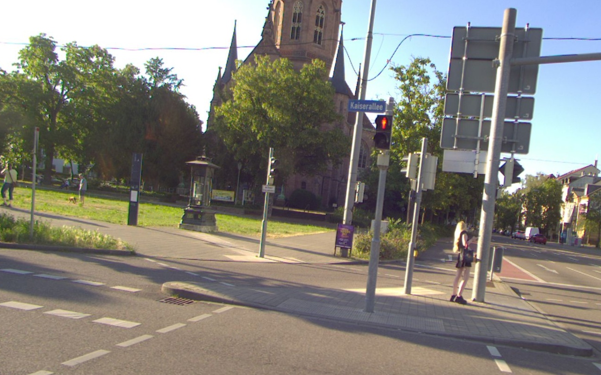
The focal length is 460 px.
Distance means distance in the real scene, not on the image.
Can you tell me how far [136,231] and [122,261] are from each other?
21.6 feet

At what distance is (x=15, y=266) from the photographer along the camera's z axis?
8.99 m

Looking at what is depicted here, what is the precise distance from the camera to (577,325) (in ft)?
27.8

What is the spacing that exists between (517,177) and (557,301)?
3933 millimetres

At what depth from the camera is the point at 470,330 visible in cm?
686

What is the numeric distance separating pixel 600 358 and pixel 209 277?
7479 mm

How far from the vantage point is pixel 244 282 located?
32.8 ft

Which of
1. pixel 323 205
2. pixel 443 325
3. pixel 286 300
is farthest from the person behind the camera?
pixel 323 205

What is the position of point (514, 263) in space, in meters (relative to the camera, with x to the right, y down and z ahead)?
(11.72, 3.99, 24.03)

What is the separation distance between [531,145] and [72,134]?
55.5 meters

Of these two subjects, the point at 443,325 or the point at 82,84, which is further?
the point at 82,84

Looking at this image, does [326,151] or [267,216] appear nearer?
[326,151]

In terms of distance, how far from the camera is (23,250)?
37.6 ft

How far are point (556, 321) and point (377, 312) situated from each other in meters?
4.05

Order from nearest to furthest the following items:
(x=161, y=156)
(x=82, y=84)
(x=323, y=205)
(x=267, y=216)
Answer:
(x=267, y=216), (x=161, y=156), (x=82, y=84), (x=323, y=205)

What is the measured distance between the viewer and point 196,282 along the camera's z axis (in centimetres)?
926

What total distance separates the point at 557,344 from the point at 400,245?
15182 mm

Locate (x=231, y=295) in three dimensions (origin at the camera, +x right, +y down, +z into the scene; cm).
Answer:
(-115, 177, 776)

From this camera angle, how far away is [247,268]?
12577mm

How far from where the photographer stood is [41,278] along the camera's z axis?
8093 millimetres

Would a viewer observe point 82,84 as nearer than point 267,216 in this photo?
No

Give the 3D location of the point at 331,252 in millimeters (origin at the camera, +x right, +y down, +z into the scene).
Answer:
(1317, 2668, 19296)

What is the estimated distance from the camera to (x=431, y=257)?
23.8 metres
